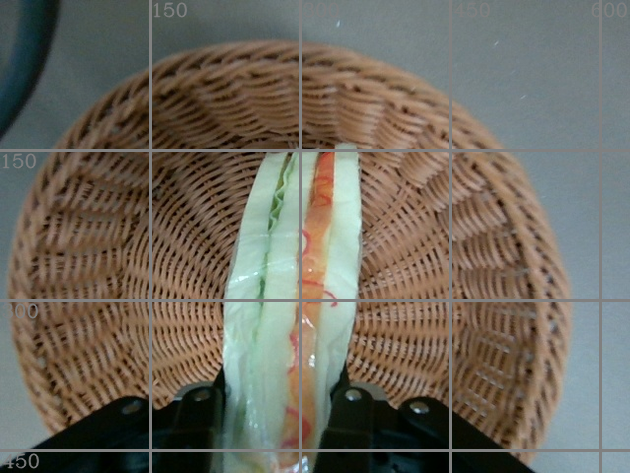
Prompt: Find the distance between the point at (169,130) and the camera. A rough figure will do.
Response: 205 mm

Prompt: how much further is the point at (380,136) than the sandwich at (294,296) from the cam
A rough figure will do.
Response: 58 mm

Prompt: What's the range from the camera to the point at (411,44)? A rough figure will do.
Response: 216 mm

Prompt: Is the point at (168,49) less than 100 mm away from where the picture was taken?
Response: No

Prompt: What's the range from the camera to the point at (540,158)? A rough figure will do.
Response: 221 mm

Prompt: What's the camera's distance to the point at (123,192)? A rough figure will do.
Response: 222 mm

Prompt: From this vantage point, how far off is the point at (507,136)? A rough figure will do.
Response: 221 mm

